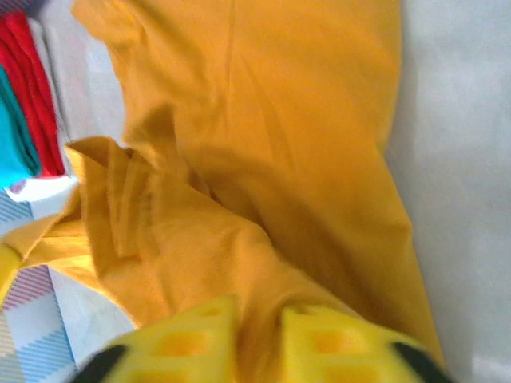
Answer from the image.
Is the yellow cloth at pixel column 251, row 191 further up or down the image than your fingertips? Up
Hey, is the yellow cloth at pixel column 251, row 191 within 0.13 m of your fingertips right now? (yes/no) Yes
